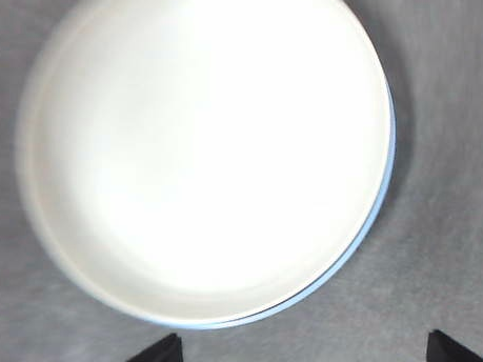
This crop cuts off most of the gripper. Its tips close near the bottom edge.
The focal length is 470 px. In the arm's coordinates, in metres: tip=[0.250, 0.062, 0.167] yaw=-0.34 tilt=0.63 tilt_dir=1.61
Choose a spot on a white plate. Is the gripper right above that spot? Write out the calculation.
White plate: pixel (205, 125)
Spot straight below the gripper: (370, 342)
Offset right in the picture ≈ -0.096 m
Offset up in the picture ≈ 0.126 m
Picture right, in the arm's axes = (cos(yaw), sin(yaw)) = (cos(-0.34), sin(-0.34)) = (0.943, -0.333)
Picture up, in the arm's axes = (-sin(yaw), cos(yaw)) = (0.333, 0.943)
Move = offset right × picture right + offset up × picture up = -0.096 × (0.943, -0.333) + 0.126 × (0.333, 0.943) = (-0.049, 0.151) m
New position = tip + move = (0.250, 0.062) + (-0.049, 0.151) = (0.201, 0.213) m
Length of the move = √((-0.049)² + 0.151²) = 0.159 m
Lined up (within 0.02 m)? 0.159 ≥ 0.02, so no
